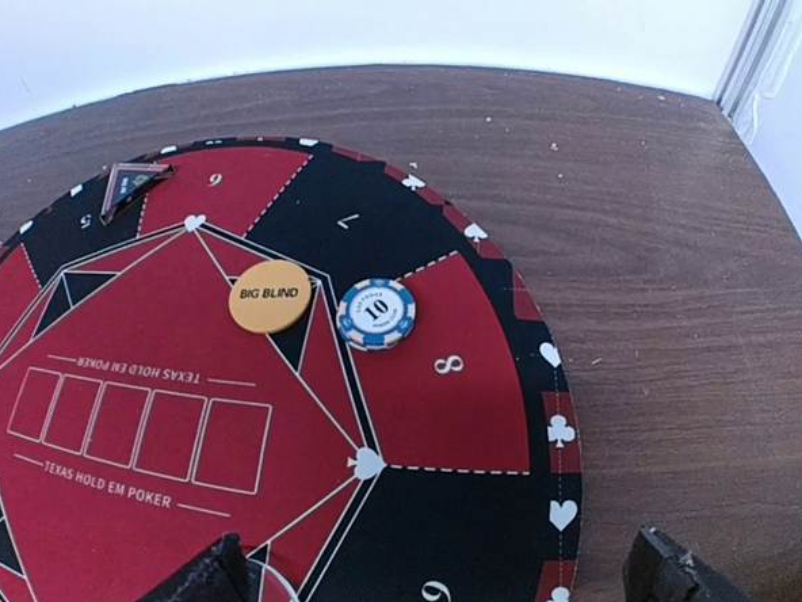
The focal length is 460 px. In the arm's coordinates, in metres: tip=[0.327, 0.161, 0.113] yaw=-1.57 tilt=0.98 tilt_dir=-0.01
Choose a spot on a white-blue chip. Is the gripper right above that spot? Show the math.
White-blue chip: pixel (378, 308)
Going straight down, the gripper lands at: (437, 575)
Offset right in the picture ≈ -0.030 m
Offset up in the picture ≈ 0.130 m
Picture right, in the arm's axes = (cos(yaw), sin(yaw)) = (cos(-1.57), sin(-1.57)) = (0.001, -1.000)
Picture up, in the arm's axes = (-sin(yaw), cos(yaw)) = (1.000, 0.001)
Move = offset right * picture right + offset up * picture up = -0.030 * (0.001, -1.000) + 0.130 * (1.000, 0.001) = (0.130, 0.030) m
New position = tip + move = (0.327, 0.161) + (0.130, 0.030) = (0.457, 0.191) m
Distance to move = sqrt(0.130^2 + 0.030^2) = 0.133 m
Lined up (within 0.02 m)? 0.133 >= 0.02, so no
